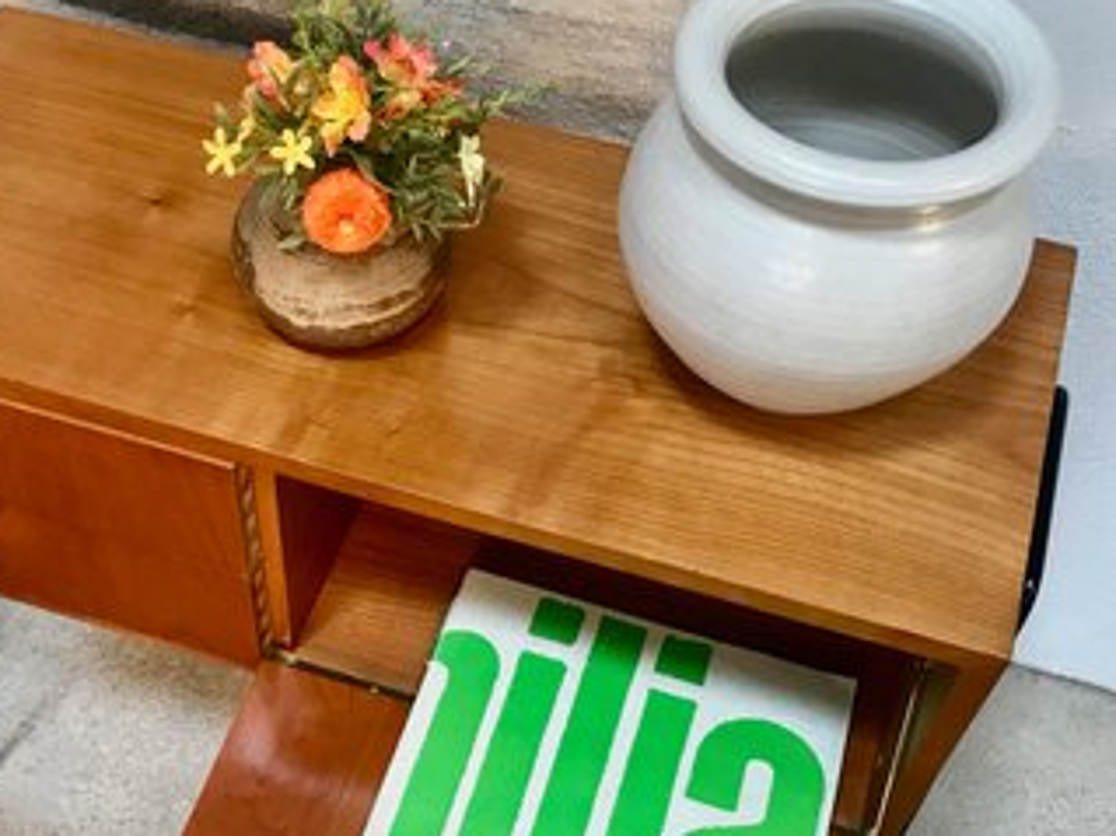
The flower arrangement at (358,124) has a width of 18 cm.
